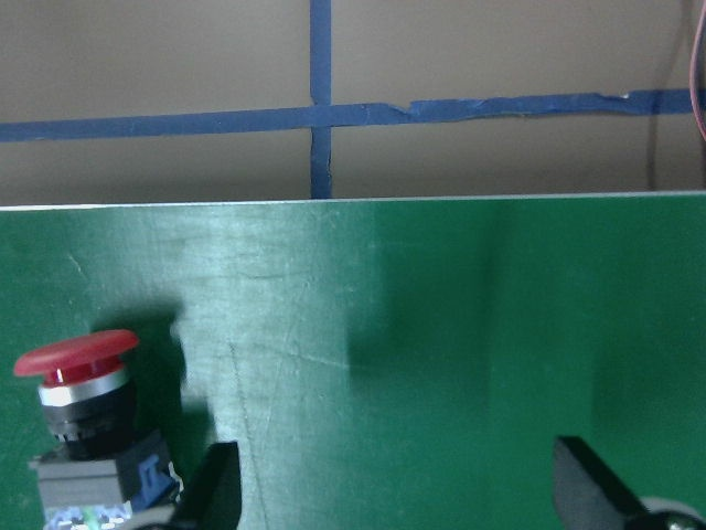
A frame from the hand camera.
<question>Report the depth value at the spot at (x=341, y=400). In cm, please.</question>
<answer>17.8cm</answer>
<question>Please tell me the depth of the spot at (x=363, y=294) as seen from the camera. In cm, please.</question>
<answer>17.3cm</answer>
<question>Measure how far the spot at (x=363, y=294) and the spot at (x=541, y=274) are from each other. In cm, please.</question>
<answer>5.7cm</answer>
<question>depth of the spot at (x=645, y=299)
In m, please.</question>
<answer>0.154m</answer>
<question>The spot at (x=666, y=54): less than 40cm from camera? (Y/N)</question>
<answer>Y</answer>
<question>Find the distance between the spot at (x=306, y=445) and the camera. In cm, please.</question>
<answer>18.2cm</answer>
